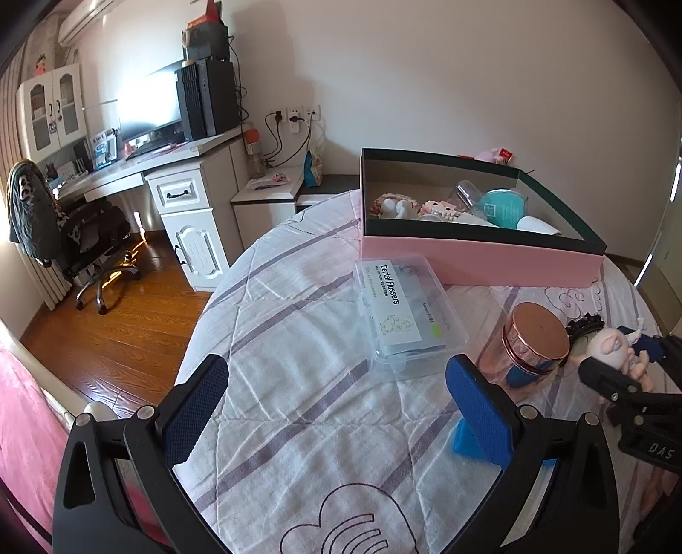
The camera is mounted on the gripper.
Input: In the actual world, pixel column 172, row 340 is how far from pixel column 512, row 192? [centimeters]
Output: 129.4 cm
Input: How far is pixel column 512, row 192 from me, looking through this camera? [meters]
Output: 0.242 m
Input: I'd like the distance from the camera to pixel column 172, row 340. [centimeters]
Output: 102.6 cm
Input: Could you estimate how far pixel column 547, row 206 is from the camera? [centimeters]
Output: 27.5 cm
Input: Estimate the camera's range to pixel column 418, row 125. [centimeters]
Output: 111.9 cm
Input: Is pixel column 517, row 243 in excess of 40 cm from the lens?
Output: no
